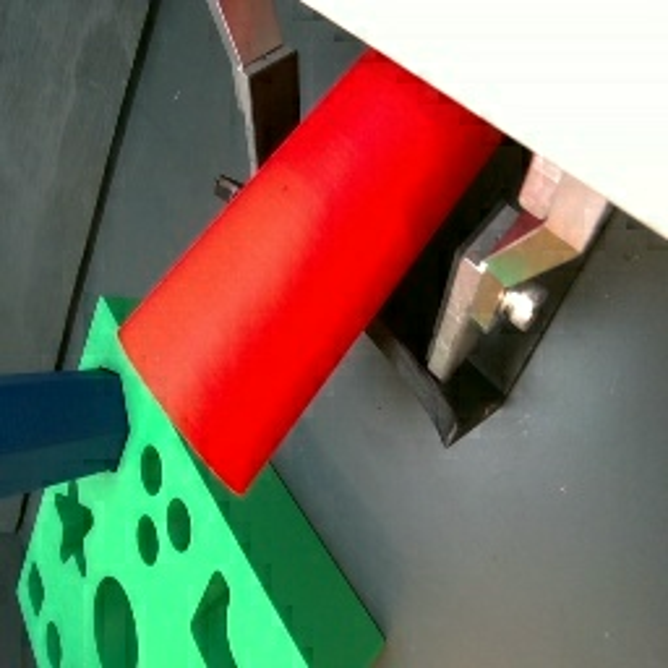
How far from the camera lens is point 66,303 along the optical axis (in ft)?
1.239

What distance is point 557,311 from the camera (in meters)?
0.165

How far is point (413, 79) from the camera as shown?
0.120 metres

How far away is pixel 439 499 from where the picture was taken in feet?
0.633

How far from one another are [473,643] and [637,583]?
0.069 m

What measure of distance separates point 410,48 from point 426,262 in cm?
11.4

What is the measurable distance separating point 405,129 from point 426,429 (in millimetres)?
114

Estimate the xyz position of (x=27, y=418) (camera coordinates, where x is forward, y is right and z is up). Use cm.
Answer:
(20.9, -15.4, -3.2)

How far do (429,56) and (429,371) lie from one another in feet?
0.250

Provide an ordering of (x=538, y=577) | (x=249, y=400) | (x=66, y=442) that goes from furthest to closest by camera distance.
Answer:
1. (x=66, y=442)
2. (x=538, y=577)
3. (x=249, y=400)

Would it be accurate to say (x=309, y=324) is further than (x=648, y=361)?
No

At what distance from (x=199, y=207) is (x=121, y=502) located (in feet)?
0.509

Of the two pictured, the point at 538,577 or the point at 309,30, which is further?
the point at 309,30

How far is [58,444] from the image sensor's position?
0.218 metres

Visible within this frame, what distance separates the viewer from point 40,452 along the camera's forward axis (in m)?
0.212

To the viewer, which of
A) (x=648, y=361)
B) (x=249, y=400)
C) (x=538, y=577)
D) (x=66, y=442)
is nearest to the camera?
(x=249, y=400)

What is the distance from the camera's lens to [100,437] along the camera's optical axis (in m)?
0.236

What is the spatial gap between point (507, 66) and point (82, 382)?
248 millimetres

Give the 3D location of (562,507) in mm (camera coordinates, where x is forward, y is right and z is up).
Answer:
(165, 96, -52)

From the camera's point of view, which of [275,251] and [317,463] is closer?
[275,251]

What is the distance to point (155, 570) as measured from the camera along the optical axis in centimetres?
23.4

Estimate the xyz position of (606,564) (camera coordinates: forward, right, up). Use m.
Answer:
(0.156, 0.109, -0.066)

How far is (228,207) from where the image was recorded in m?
0.118
